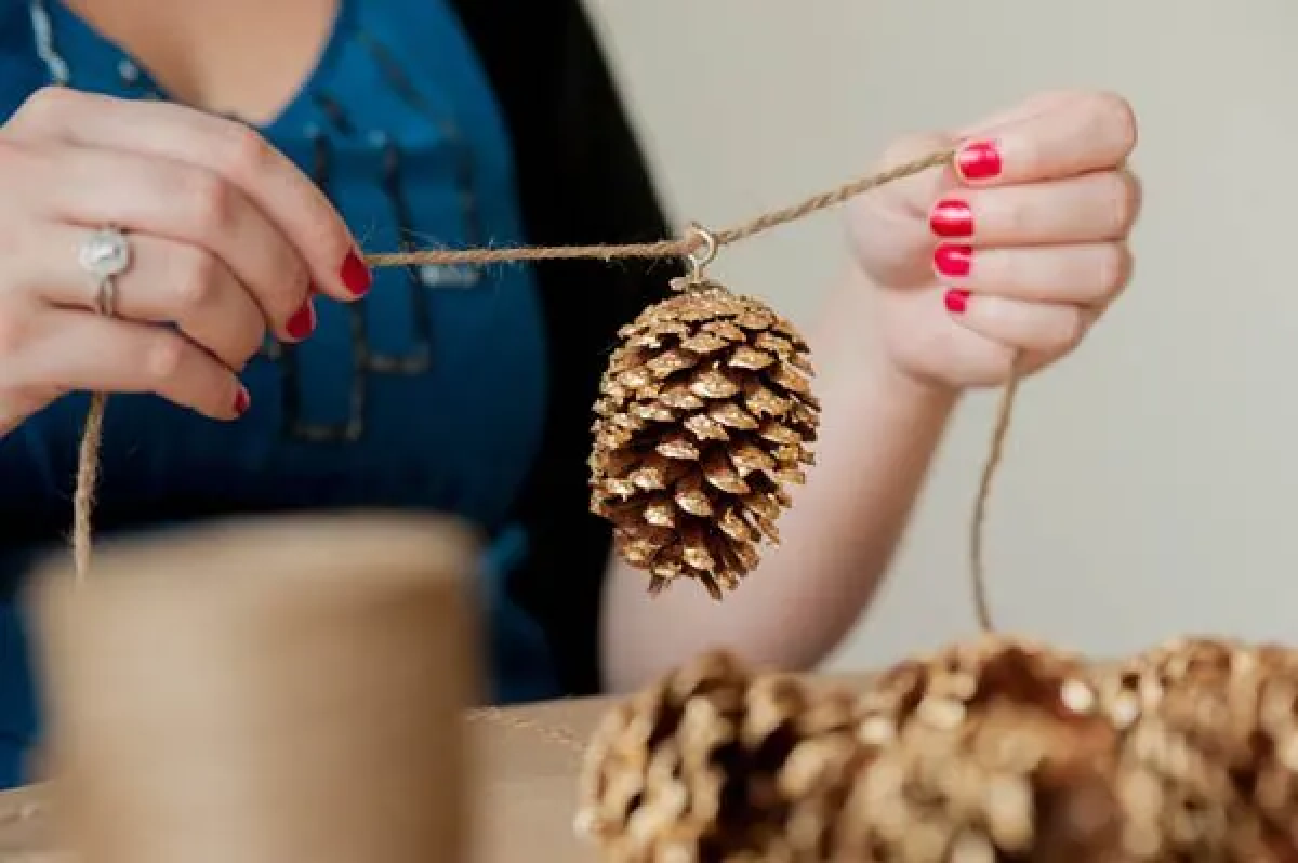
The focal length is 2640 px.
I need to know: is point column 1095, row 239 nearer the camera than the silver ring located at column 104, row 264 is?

No

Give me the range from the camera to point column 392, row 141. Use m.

0.951 m

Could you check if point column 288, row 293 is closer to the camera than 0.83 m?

Yes

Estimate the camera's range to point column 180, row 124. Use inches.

25.6 in

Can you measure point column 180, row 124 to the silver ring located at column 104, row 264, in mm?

40 mm

